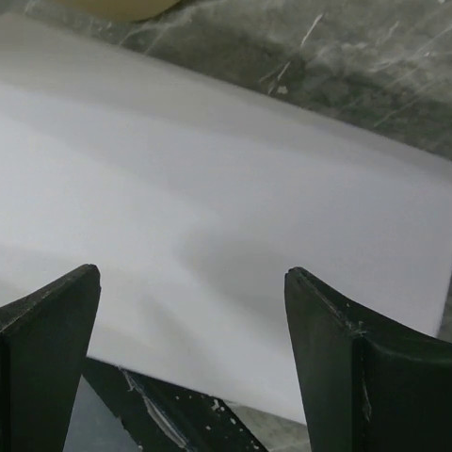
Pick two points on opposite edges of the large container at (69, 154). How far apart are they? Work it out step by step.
Physical size ≈ 16.2 cm
Edges: (113, 361), (207, 77)
Size in the image = √((207 - 113)² + (361 - 77)²) = 299 px
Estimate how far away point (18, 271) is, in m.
0.206
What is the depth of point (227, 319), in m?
0.194
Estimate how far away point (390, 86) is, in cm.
29.4
